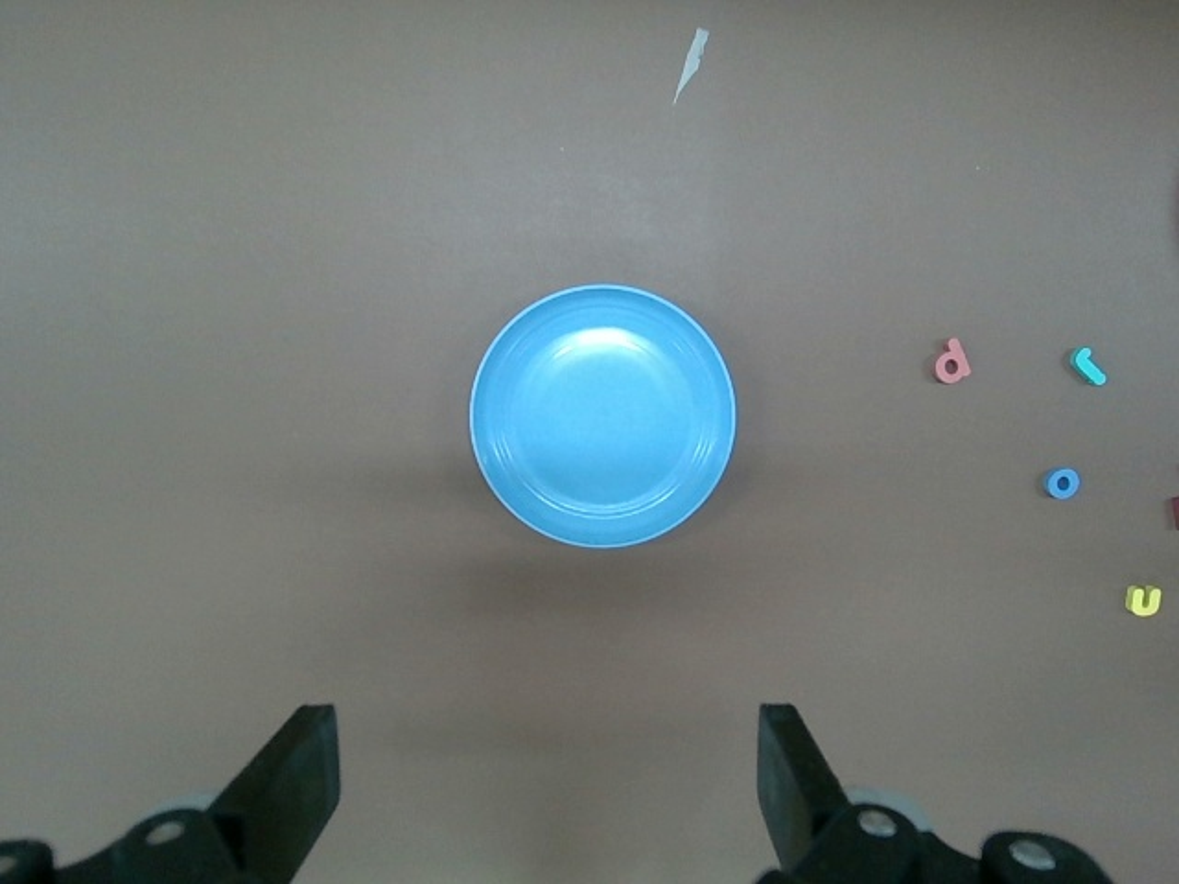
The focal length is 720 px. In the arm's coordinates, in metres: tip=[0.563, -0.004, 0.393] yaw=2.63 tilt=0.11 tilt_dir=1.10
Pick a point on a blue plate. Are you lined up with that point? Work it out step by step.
Blue plate: pixel (603, 404)
Spot straight below the gripper: (579, 427)
Gap right in the image ≈ 0.019 m
Gap up in the image ≈ 0.017 m
Image right, in the arm's axes = (cos(yaw), sin(yaw)) = (cos(2.63), sin(2.63)) = (-0.872, 0.490)
Image up, in the arm's axes = (-sin(yaw), cos(yaw)) = (-0.490, -0.872)
Move = gap right * image right + gap up * image up = 0.019 * (-0.872, 0.490) + 0.017 * (-0.490, -0.872) = (-0.025, -0.006) m
Goal = tip + move = (0.563, -0.004) + (-0.025, -0.006) = (0.538, -0.010) m
Length of the move = sqrt((-0.025)^2 + (-0.006)^2) = 0.026 m
Lined up (within 0.02 m)? 0.026 >= 0.02, so no
